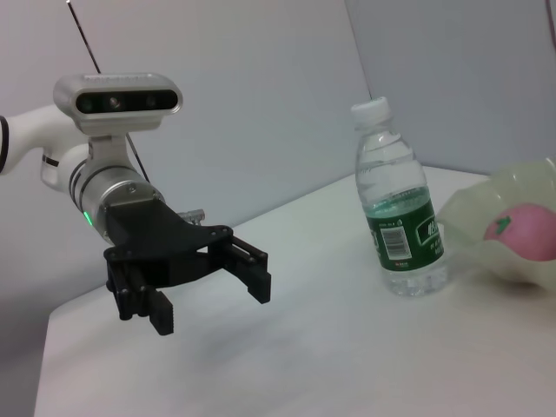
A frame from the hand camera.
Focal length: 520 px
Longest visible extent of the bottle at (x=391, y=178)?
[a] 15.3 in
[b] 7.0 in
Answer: [b] 7.0 in
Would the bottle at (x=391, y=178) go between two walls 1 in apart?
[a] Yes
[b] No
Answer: [b] No
